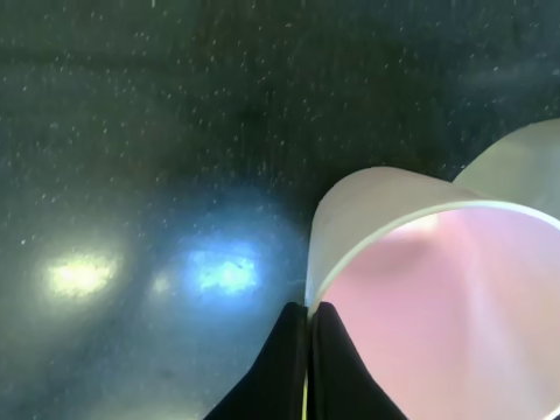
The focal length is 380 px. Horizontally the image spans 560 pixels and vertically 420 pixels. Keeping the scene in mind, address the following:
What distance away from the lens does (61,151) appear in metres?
0.141

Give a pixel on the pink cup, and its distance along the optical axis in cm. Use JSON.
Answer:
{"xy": [471, 291], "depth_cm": 13.5}

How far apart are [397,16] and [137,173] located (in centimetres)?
12.4

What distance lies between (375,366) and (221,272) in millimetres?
75

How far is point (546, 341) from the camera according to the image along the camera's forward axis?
4.21 inches

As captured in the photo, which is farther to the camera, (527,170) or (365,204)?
(527,170)

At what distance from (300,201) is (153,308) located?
0.261 feet

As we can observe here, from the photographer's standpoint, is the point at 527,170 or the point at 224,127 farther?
the point at 527,170

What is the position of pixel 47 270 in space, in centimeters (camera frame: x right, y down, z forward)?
(-9.3, 2.4, 15.2)

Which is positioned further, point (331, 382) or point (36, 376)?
point (36, 376)

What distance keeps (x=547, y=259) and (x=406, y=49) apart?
101mm

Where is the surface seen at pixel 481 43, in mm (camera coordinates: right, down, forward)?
(91, -75, 167)

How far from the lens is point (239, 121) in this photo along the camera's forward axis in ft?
0.503

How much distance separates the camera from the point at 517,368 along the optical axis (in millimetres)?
111

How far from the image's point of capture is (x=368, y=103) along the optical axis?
16.3 cm

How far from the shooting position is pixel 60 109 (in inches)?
5.36

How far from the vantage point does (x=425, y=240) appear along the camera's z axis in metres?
0.162

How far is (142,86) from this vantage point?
0.140 metres
